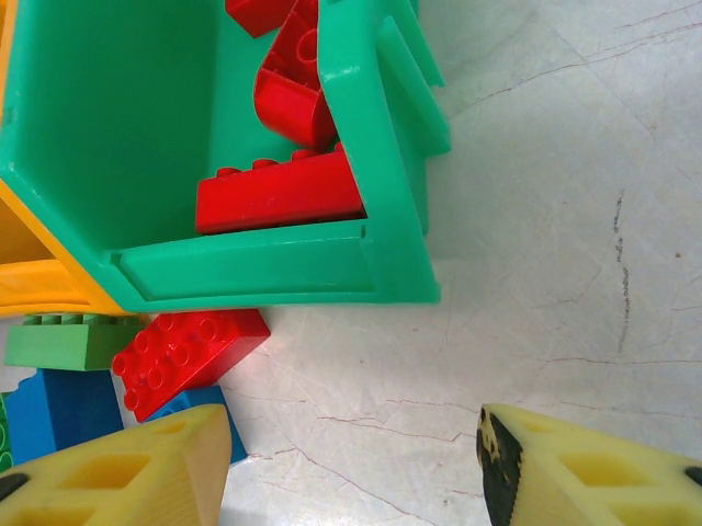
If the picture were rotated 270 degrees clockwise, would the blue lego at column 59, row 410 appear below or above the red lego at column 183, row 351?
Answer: Below
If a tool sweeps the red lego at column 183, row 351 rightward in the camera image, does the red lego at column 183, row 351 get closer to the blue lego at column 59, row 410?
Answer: No
